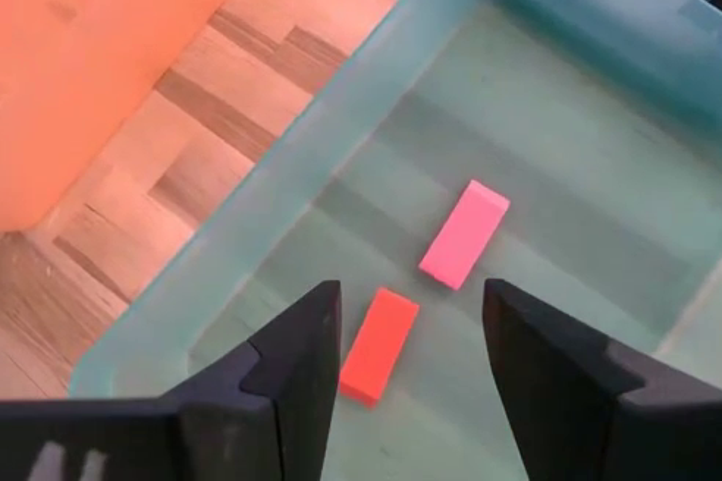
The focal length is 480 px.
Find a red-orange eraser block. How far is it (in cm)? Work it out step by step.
Pixel: (391, 313)
Edges: (354, 398), (400, 297)
Apparent size = √((400 − 354)² + (398 − 297)²) = 111 px
True size ≈ 4.9 cm
Depth = focal length × true size ÷ apparent size = 480 × 4.9 ÷ 111 = 21.2 cm
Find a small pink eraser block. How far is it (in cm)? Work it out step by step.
Pixel: (473, 222)
Edges: (437, 279), (492, 191)
Apparent size = √((492 − 437)² + (279 − 191)²) = 104 px
True size ≈ 4.9 cm
Depth = focal length × true size ÷ apparent size = 480 × 4.9 ÷ 104 = 22.6 cm
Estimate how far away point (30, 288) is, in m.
0.227
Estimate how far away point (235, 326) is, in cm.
22.3
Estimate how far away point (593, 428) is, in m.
0.064
